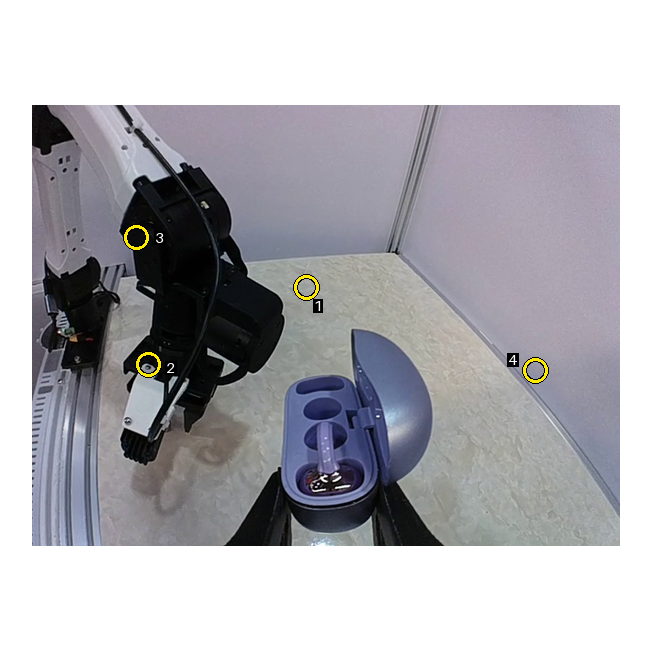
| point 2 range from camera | 27.7 cm. |
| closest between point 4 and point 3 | Point 3. |
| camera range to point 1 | 64.8 cm. |
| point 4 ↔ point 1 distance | 50.3 cm. |
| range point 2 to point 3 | 13.3 cm. |
